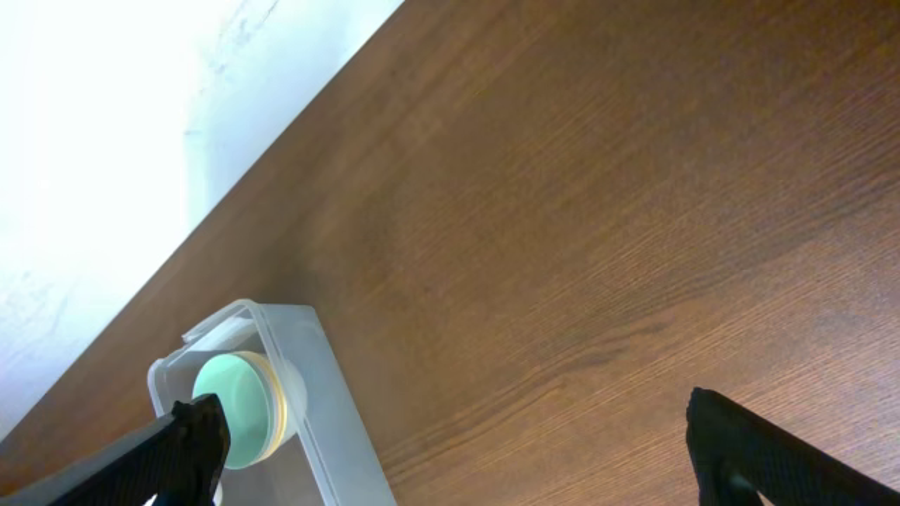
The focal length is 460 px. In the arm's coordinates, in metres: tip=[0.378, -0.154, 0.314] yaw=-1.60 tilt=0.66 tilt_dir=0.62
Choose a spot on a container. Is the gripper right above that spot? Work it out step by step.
Container: at (324, 468)
Where the gripper would land: (610, 320)
Offset right in the image ≈ -0.240 m
Offset up in the image ≈ -0.137 m
Image right, in the arm's axes = (cos(yaw), sin(yaw)) = (cos(-1.60), sin(-1.60)) = (-0.029, -1.000)
Image up, in the arm's axes = (-sin(yaw), cos(yaw)) = (1.000, -0.029)
Move = offset right × image right + offset up × image up = -0.240 × (-0.029, -1.000) + (-0.137) × (1.000, -0.029) = (-0.130, 0.244) m
Target = tip + move = (0.378, -0.154) + (-0.130, 0.244) = (0.248, 0.090) m
Distance to move = √((-0.130)² + 0.244²) = 0.276 m
Lined up (within 0.02 m)? 0.276 ≥ 0.02, so no
